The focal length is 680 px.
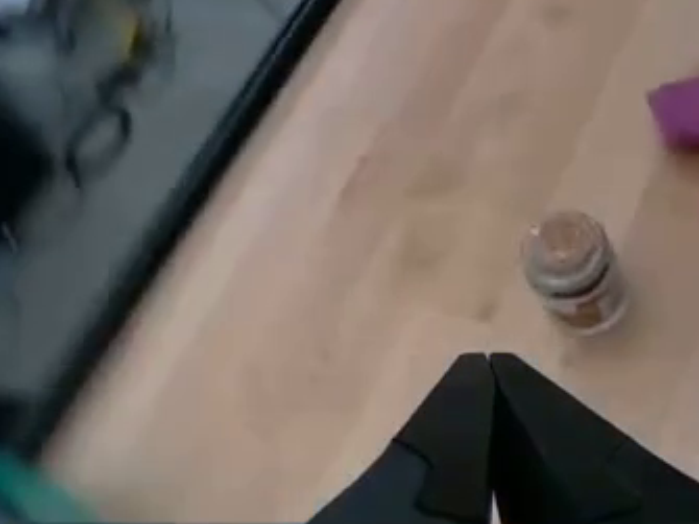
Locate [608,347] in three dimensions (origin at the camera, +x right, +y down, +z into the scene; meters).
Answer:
(0.123, 0.041, 0.311)

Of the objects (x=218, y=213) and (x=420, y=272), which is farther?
(x=218, y=213)

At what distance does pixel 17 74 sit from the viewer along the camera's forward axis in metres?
2.32

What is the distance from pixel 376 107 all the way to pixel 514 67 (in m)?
0.10

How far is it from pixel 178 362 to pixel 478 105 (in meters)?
0.25

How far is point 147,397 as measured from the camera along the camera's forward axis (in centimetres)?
43.9

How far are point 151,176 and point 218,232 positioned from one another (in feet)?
5.52

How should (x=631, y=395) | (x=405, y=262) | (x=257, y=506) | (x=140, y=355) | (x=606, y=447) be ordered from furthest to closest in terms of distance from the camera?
1. (x=140, y=355)
2. (x=405, y=262)
3. (x=257, y=506)
4. (x=631, y=395)
5. (x=606, y=447)

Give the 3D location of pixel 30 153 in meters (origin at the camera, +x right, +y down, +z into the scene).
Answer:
(-1.066, -0.365, 2.380)

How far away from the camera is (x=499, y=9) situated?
45.7 cm

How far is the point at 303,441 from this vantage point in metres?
0.37

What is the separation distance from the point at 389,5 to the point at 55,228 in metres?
1.92

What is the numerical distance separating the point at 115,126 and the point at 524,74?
6.991 feet

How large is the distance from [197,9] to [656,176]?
2.35 m

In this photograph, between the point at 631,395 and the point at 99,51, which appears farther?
the point at 99,51

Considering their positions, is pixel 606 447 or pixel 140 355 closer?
pixel 606 447

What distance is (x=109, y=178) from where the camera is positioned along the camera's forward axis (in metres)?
2.18

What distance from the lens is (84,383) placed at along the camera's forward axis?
47.3 cm

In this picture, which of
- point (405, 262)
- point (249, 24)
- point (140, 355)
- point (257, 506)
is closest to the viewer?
point (257, 506)

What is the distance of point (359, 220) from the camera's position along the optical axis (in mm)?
426

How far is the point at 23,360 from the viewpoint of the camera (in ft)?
6.39

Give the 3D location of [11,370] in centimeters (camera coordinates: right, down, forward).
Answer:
(-92.8, 30.1, 195.3)

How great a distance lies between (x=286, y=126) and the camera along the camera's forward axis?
0.50m
